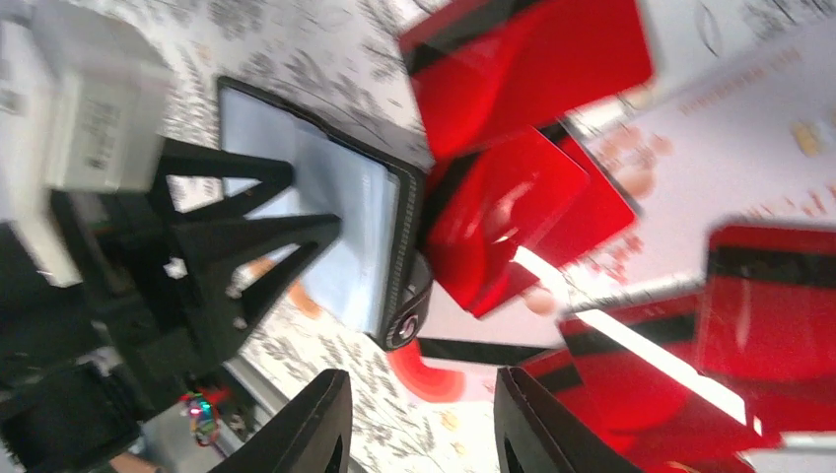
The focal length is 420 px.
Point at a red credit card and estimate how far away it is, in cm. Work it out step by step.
Location: (512, 61)
Opposite edges: (413, 91), (641, 23)
Apparent span = sqrt((641 - 413)^2 + (91 - 23)^2) = 238 px
True span ≈ 8.4 cm
Depth = focal length * true span / apparent span = 420 * 8.4 / 238 = 14.8 cm
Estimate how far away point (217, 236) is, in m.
0.154
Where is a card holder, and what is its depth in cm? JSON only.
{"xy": [367, 281], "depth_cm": 21.6}
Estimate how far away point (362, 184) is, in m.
0.195
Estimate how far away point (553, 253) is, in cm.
16.1
